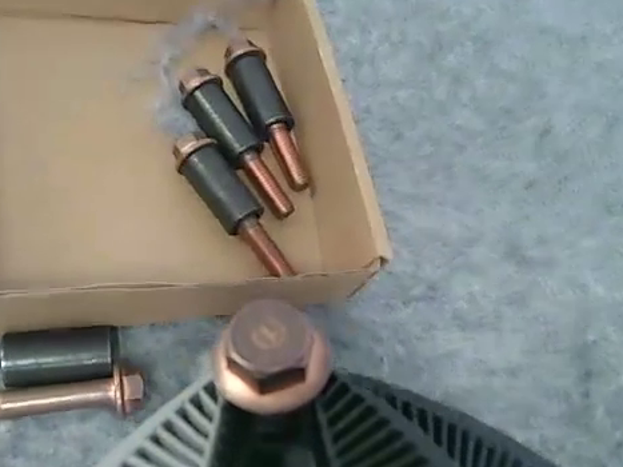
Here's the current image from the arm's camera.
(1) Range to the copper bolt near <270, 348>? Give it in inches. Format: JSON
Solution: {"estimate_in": 4.5}
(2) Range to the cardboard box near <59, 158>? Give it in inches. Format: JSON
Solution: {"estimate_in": 9.9}
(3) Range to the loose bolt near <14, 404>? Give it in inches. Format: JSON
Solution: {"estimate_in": 8.0}
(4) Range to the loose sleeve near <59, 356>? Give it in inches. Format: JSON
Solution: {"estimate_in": 7.8}
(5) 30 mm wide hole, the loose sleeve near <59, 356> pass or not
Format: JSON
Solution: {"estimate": true}
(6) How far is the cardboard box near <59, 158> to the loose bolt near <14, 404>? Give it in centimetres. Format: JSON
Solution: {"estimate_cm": 10.7}
